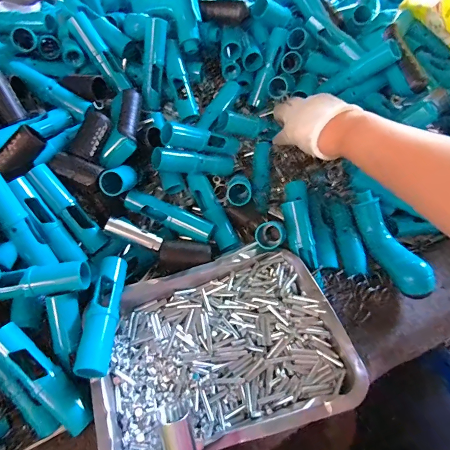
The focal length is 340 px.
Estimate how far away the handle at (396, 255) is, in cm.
41.0
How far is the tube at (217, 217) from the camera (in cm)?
45.4
